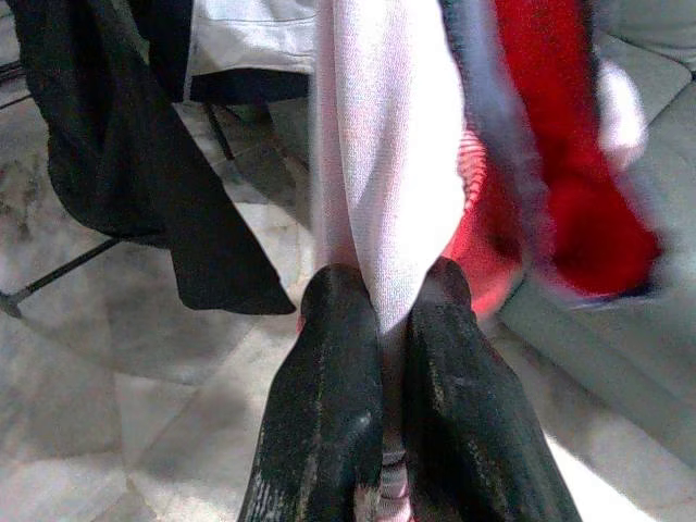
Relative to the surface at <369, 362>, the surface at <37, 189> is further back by 94.7 cm.
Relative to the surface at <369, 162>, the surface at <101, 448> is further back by 65.9 cm.
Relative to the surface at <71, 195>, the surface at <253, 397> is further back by 36.0 cm.
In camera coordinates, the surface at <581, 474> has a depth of 76.4 cm.
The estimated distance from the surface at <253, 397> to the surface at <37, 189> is 72.0 cm.
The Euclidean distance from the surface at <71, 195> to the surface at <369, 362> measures 45.4 cm.
